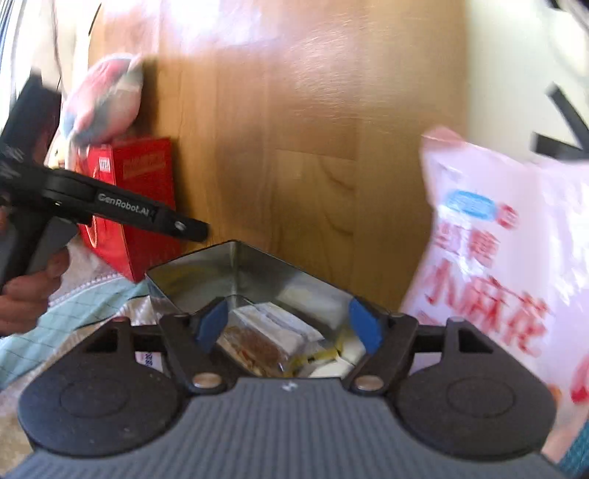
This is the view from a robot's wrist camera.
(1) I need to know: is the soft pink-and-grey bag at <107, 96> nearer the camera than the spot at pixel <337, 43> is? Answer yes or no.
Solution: No
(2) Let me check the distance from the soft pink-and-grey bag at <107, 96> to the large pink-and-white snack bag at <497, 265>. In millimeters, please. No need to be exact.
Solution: 485 millimetres
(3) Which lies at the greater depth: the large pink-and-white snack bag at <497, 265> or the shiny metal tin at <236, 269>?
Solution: The shiny metal tin
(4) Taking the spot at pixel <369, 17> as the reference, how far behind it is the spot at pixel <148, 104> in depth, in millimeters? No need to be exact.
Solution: 200 millimetres
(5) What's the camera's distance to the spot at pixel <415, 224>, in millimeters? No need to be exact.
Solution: 243 millimetres
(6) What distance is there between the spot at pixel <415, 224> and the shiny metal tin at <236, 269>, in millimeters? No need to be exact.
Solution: 213 millimetres
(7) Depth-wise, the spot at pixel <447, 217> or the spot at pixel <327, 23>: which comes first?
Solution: The spot at pixel <447, 217>
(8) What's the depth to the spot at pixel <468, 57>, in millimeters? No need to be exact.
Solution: 166 millimetres
